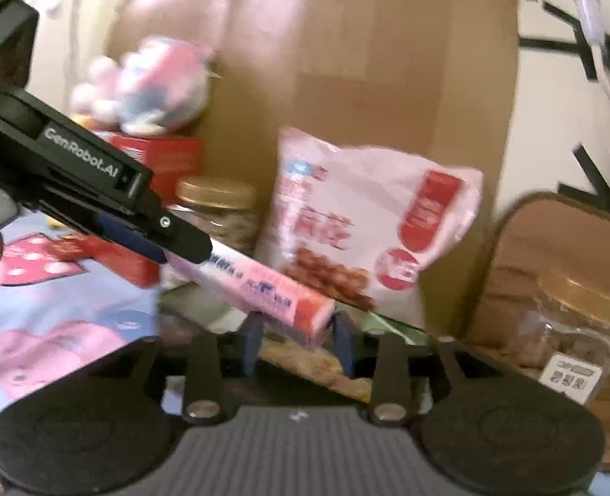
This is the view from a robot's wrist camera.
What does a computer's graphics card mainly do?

It processes and produces the images shown on the screen.

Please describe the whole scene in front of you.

My black gripper is at the bottom of the view, and a black robotic arm marked GenRobot.AI reaches in from the left, with a long pink package between them. Behind are a pink and white snack bag, clear jars with gold lids, a red box and a plush toy. A patterned blue and pink cloth is on the left, and a large brown panel stands at the back.

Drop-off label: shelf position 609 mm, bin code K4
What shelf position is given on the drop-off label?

609 mm

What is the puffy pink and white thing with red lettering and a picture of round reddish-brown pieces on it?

It is a snack bag.

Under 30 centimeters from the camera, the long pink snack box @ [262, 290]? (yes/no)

Yes

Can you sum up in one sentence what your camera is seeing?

A long pink package is held near my black gripper fingers, in front of a cluttered surface with a pink snack bag, clear jars and a plush toy.

